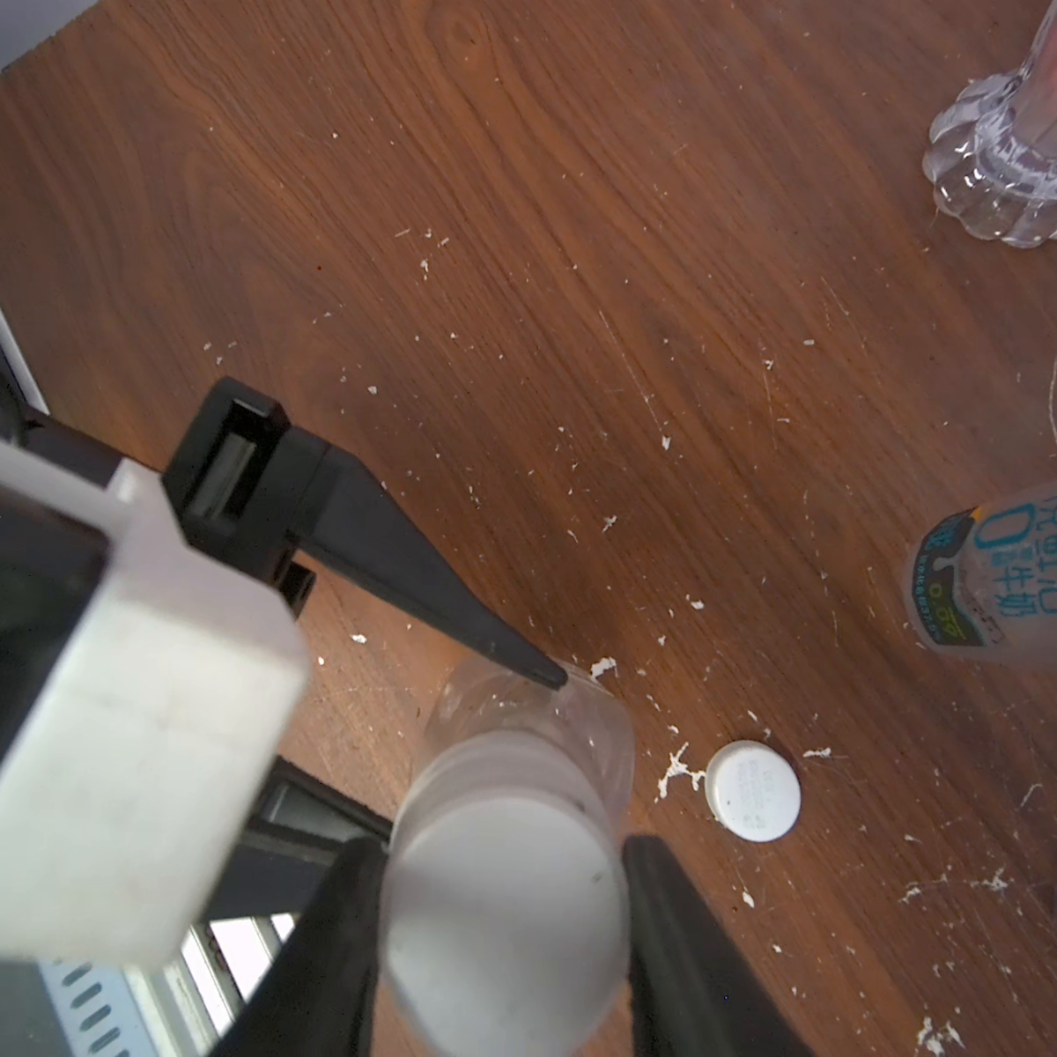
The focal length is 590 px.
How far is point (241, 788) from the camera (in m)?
0.061
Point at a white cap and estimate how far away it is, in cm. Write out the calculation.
Position in the image: (751, 776)
Edge pixels: (722, 823), (784, 760)
Apparent size = sqrt((784 - 722)^2 + (823 - 760)^2) = 88 px
Actual size ≈ 4.1 cm
Distance from the camera = focal length * actual size / apparent size = 590 * 4.1 / 88 = 27.5 cm
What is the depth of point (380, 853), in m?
0.093
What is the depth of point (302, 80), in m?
0.376
